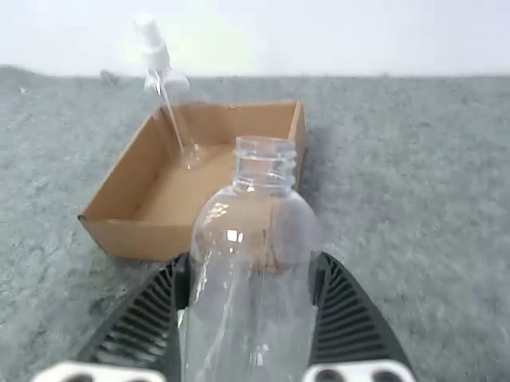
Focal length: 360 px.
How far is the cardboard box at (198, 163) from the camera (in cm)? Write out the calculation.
True size: about 20.9 cm
Opposite edges: (88, 229), (301, 104)
Size in pixels = sqrt((301 - 88)^2 + (229 - 104)^2) = 247 px
Depth = focal length * true size / size in pixels = 360 * 20.9 / 247 = 30.5 cm
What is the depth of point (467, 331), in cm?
22.1
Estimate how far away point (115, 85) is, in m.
0.540
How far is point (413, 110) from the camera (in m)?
0.388
